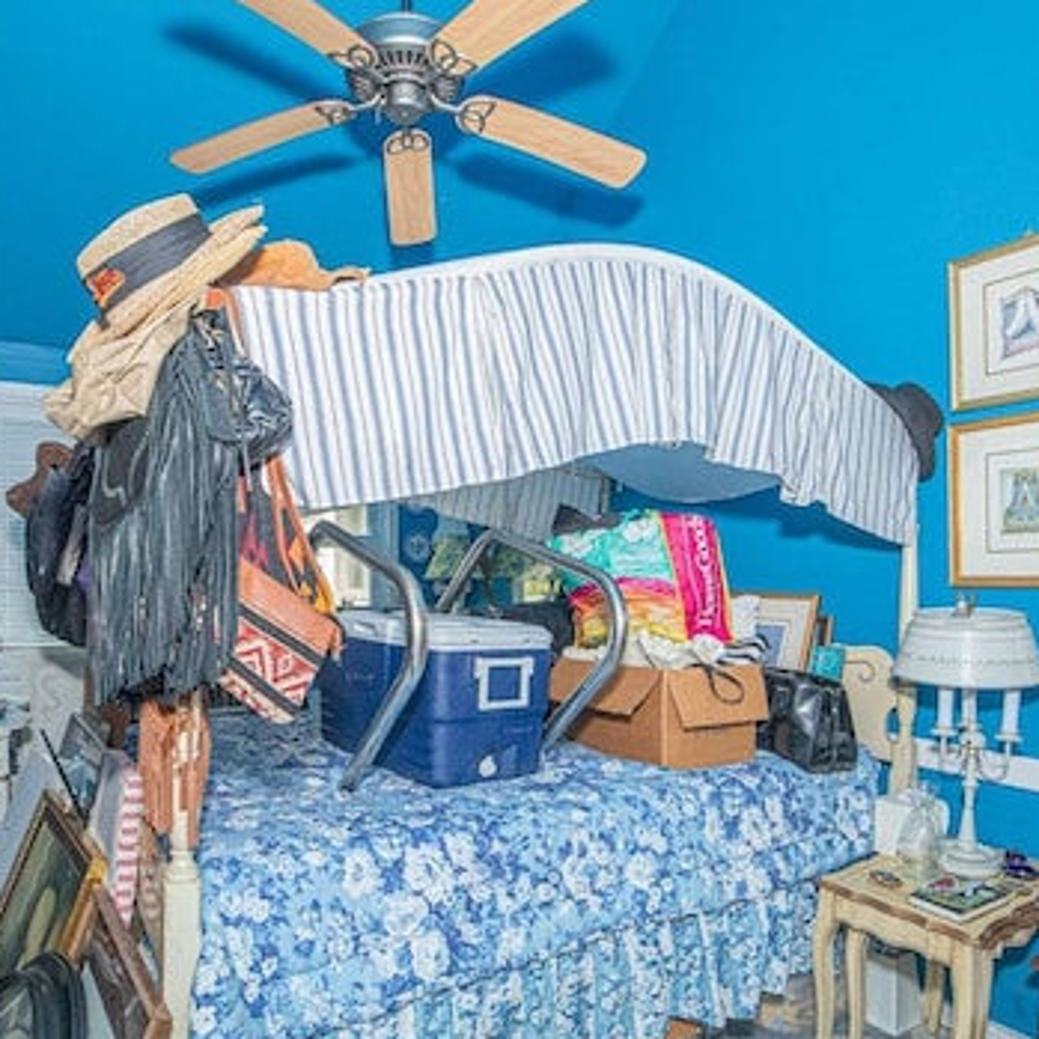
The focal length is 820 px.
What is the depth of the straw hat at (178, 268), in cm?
136.1
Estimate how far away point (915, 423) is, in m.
2.602
